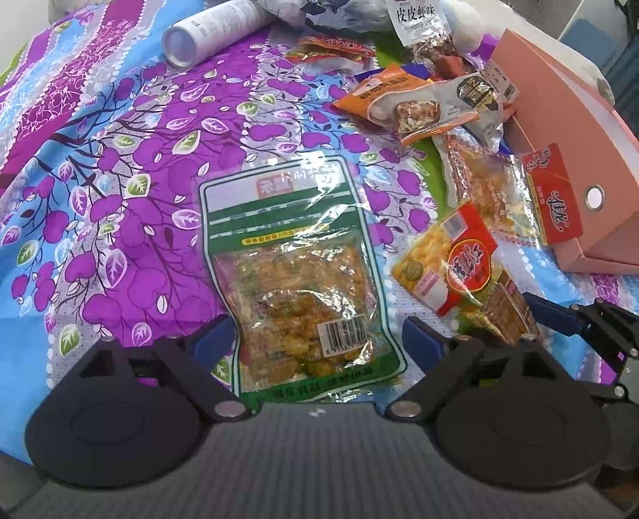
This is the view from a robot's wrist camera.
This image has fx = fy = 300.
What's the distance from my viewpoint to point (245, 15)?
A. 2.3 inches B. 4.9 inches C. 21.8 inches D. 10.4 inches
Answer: D
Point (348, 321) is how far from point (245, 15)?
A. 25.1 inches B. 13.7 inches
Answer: B
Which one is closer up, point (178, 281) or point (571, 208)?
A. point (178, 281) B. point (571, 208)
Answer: A
